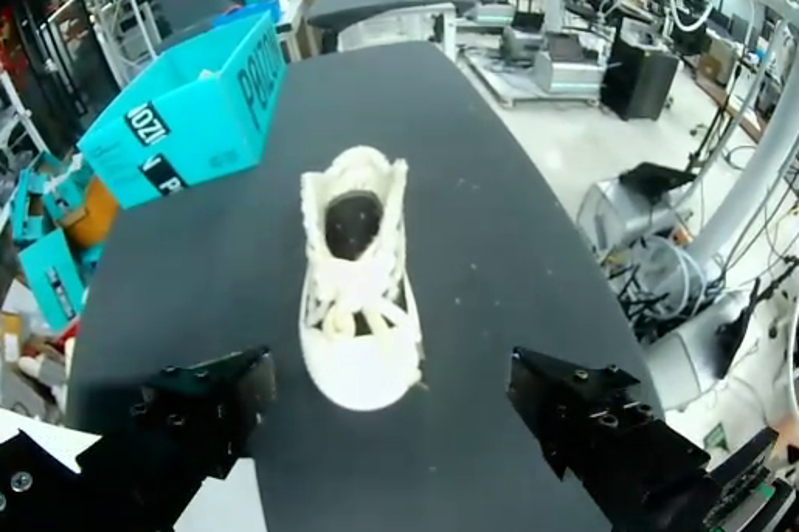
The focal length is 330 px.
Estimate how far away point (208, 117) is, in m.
0.364
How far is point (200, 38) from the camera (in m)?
0.567
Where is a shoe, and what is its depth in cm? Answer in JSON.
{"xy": [360, 331], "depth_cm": 21.7}
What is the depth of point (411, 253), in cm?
33.0
